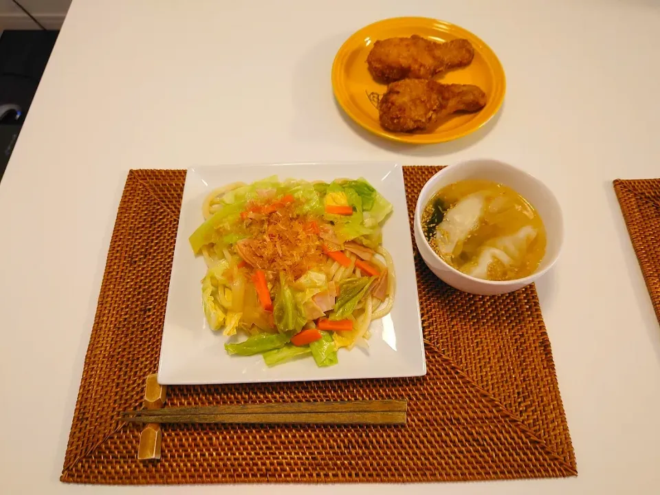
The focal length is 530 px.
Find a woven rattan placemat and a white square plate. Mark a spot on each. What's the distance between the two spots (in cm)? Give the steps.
Woven rattan placemat: at (445, 405), depth ≈ 42.9 cm
White square plate: at (207, 346), depth ≈ 43.5 cm
Offset in the image plane ≈ 20.0 cm
Depth offset = 43.5 − 42.9 = 0.6 cm
Distance = √(offset in the image plane² + depth offset²) = √(20.0² + 0.6²) = 20.0 cm
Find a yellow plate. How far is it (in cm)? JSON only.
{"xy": [366, 89], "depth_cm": 60.7}
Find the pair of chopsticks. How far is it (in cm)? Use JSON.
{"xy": [280, 412], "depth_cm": 41.8}
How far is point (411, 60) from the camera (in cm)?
59.0
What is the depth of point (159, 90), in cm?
62.2
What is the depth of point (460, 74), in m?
0.62
